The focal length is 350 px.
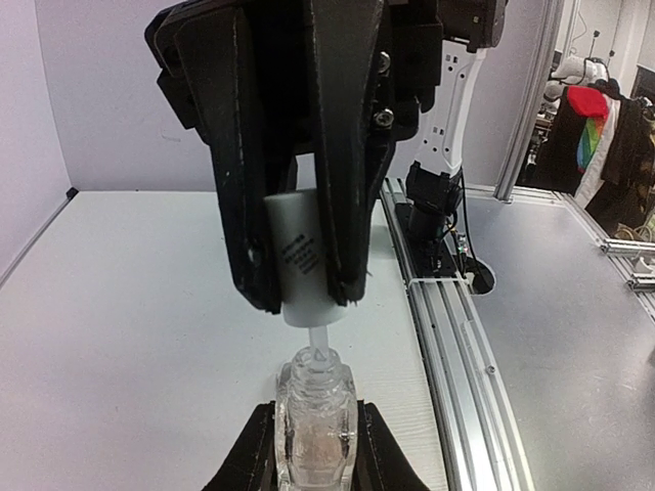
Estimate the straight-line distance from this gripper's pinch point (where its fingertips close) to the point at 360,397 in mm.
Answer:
313

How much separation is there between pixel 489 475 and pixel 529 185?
5.215 ft

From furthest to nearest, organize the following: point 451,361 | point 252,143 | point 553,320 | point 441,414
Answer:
point 553,320, point 451,361, point 441,414, point 252,143

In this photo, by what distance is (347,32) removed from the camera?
2.87 inches

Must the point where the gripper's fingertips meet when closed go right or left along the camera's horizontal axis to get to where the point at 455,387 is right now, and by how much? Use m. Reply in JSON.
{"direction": "right", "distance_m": 0.165}

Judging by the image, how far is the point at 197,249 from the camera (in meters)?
0.566

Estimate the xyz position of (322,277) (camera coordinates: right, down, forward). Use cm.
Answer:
(0.1, 0.8, 7.5)

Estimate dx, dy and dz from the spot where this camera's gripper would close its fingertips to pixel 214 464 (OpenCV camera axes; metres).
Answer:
(-0.108, 0.181, 0.203)

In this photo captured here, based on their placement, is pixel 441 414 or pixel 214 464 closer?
pixel 214 464

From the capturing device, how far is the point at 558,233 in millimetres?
663

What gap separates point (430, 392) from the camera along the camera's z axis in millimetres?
381

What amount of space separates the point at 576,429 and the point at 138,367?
566mm

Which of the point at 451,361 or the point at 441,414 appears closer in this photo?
the point at 441,414

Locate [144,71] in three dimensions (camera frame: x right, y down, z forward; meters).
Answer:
(-0.345, -0.333, 0.578)

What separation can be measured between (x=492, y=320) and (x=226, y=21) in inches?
19.98

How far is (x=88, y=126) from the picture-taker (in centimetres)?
63.5

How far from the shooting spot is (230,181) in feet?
0.240

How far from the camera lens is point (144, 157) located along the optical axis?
27.18 inches

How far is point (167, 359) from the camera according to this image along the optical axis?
1.291 feet

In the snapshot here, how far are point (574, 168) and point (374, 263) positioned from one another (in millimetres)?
1192

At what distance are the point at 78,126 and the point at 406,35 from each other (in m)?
0.800

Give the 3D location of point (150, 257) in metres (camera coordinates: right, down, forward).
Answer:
(-0.282, 0.030, 0.539)

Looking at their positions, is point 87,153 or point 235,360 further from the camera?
point 87,153

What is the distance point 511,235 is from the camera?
0.641 metres

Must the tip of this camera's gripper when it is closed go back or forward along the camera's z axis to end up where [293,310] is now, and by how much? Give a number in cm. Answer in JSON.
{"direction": "back", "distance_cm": 1.7}

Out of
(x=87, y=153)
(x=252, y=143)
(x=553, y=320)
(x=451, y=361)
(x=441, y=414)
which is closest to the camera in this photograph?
(x=252, y=143)

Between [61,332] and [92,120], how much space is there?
47.7cm
